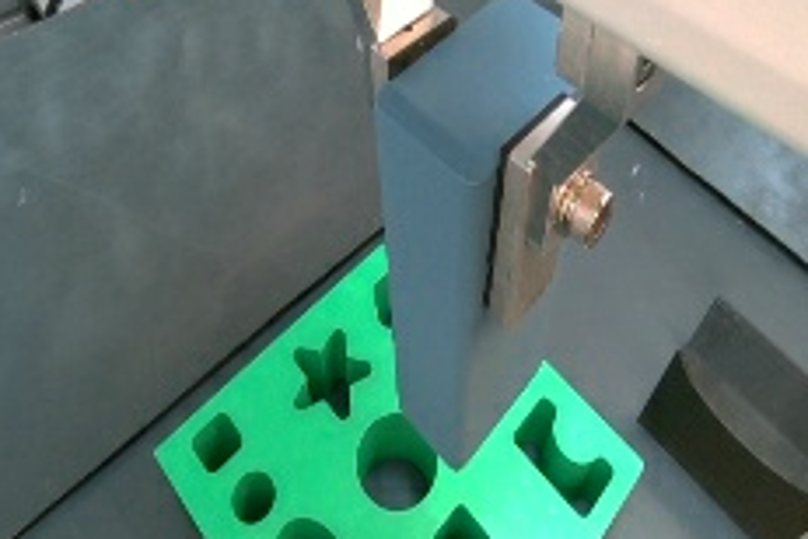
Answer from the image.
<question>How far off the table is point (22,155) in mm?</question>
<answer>146mm</answer>
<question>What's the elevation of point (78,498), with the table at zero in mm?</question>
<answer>0mm</answer>
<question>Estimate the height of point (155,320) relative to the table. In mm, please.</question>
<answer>45mm</answer>
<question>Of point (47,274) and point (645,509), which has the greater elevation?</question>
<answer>point (47,274)</answer>
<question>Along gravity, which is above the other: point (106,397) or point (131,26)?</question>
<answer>point (131,26)</answer>
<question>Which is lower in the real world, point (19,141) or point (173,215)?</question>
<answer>point (173,215)</answer>
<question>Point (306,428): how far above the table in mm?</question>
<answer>49mm</answer>
